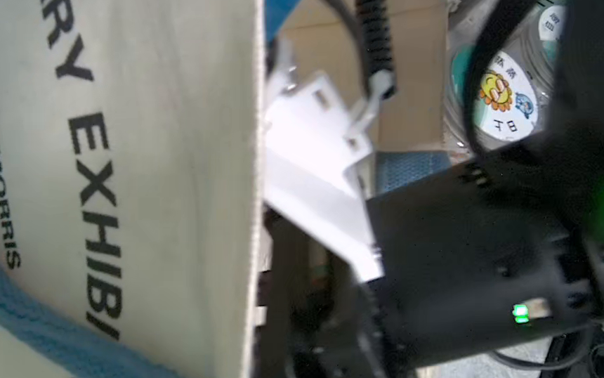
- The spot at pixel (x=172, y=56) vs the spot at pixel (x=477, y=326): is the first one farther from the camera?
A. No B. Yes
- A.
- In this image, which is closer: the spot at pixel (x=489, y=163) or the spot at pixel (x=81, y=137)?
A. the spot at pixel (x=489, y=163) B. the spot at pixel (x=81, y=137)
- B.
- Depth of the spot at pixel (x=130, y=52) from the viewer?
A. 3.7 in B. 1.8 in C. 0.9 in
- A.
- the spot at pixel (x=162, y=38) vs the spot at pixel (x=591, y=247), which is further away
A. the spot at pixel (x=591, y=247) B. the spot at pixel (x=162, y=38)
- A.
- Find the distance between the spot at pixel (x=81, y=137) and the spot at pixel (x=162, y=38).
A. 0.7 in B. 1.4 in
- B.
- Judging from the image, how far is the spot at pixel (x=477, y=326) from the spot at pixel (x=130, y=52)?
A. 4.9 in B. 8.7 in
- A.
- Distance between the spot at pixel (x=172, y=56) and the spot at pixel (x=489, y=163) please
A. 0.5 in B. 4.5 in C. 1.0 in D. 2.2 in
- B.
